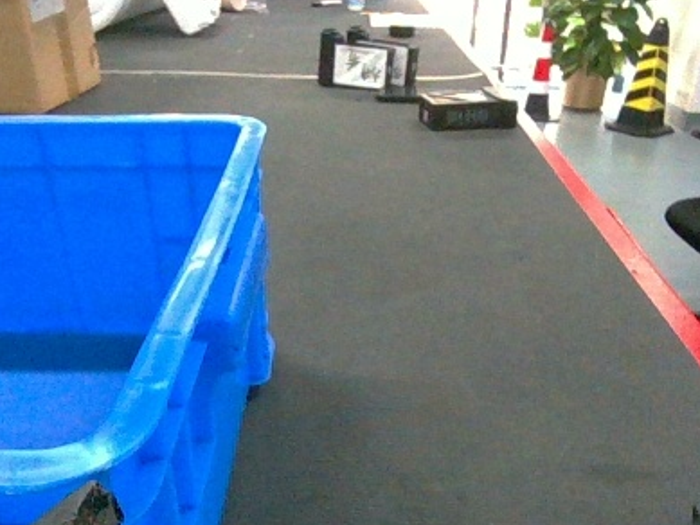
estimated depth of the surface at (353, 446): 0.45 m
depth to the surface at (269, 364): 0.50 m
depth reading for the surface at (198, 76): 1.48 m
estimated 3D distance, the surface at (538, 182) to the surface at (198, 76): 0.81 m
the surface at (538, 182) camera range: 0.94 m
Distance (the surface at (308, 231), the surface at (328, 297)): 0.16 m
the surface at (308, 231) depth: 0.78 m
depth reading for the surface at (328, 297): 0.64 m
